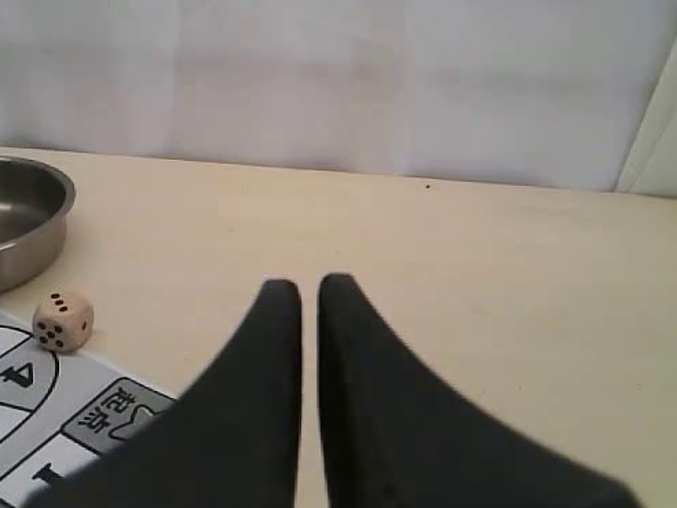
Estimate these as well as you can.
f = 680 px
the die at column 65, row 313, width
Use metres. Just the number.
Answer:
0.036
